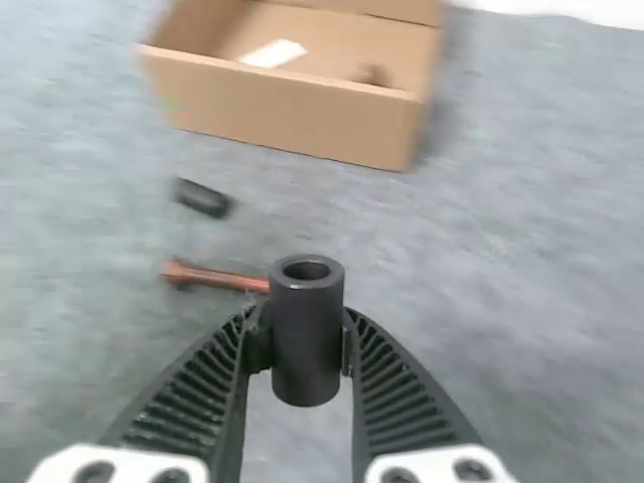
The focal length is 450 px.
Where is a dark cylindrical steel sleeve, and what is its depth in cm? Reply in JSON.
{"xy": [320, 294], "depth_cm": 11.1}
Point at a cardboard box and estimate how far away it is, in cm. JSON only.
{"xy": [305, 105], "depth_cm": 29.9}
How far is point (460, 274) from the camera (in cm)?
28.2
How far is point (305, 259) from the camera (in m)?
0.130
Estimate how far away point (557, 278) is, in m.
0.279
